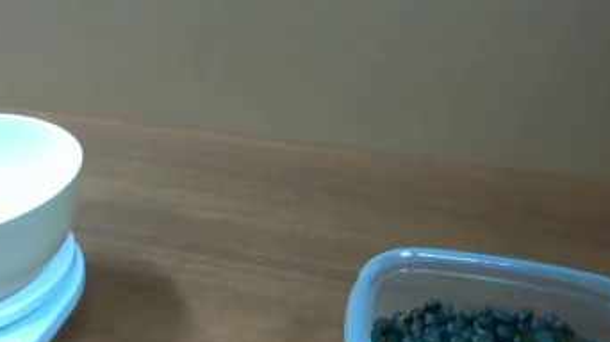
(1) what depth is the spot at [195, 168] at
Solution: ~567mm.
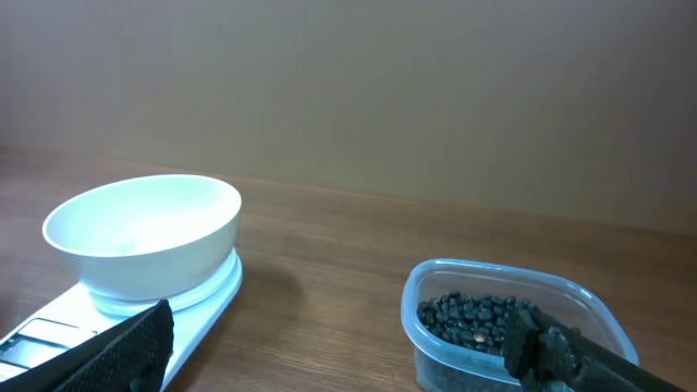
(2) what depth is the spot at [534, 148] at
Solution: ~548mm.
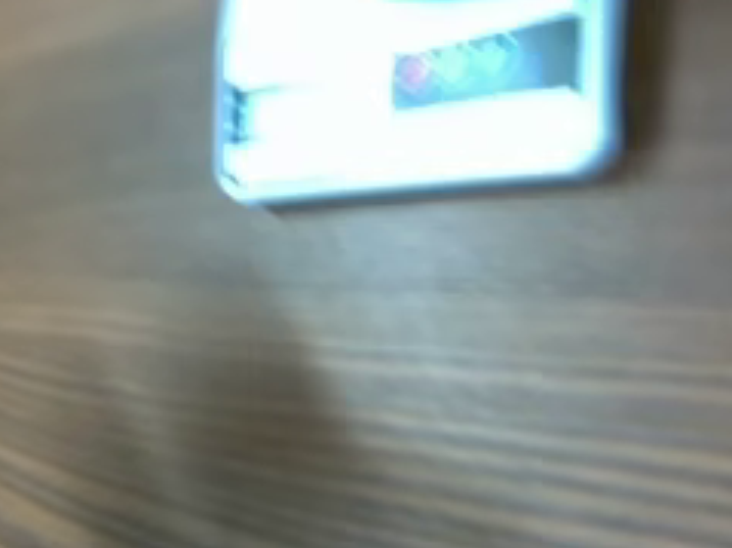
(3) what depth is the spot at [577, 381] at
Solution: ~318mm.
